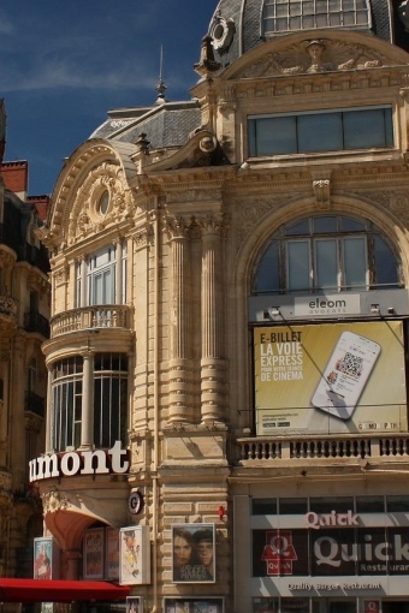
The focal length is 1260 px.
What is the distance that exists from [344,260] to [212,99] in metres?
6.73

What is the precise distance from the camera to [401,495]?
3551 centimetres

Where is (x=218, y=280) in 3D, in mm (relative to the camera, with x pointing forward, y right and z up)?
(37841, 417, 780)

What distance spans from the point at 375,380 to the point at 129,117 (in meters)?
14.9

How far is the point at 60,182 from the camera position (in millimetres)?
44268

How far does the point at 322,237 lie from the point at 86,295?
926 cm

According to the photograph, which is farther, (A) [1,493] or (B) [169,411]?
(A) [1,493]

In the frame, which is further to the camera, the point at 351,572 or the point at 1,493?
the point at 1,493

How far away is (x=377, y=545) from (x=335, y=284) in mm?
7720

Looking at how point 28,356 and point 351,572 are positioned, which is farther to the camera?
point 28,356

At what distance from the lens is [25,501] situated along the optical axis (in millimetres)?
53747

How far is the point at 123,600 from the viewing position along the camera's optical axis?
37.6 metres

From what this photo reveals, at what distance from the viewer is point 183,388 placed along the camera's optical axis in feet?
122

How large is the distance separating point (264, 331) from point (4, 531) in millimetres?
19821

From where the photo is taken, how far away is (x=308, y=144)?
38563mm

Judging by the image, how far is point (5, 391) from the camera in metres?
54.2

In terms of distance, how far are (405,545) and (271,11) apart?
58.5 ft

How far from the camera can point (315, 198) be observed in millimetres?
37970

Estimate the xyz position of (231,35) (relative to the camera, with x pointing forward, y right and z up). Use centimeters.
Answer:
(4160, 90, 904)

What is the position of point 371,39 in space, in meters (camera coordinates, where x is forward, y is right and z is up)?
(38.19, 5.10, 8.19)

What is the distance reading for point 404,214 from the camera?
37648 mm
